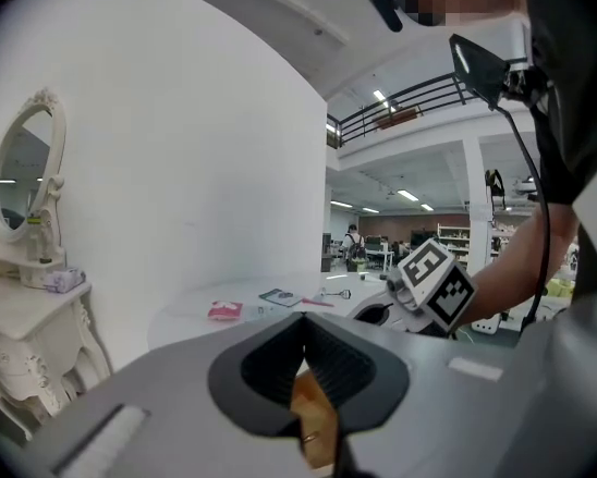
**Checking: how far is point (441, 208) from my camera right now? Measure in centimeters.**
422.7 cm.

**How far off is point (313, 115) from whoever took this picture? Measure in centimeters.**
96.9 cm.

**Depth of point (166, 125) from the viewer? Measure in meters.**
0.521 m.

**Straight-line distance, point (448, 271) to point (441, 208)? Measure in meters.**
6.131 m.

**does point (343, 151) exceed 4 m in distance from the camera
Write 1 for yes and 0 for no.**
0

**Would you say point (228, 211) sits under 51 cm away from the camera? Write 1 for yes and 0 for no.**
0

